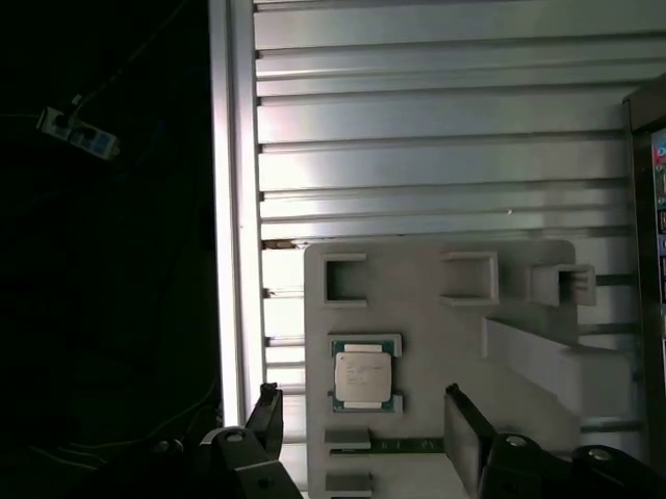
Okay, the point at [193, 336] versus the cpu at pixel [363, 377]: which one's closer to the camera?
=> The cpu at pixel [363, 377].
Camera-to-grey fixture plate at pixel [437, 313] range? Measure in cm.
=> 32.8cm.
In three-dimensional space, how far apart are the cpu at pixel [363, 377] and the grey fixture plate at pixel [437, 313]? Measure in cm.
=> 7.7cm.
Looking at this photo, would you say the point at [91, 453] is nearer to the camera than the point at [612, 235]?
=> Nope.
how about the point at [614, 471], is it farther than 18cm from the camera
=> Nope.
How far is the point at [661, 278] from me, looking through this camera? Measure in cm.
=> 31.1cm.
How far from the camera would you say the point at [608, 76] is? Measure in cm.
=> 33.2cm.
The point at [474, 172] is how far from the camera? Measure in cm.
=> 33.5cm.
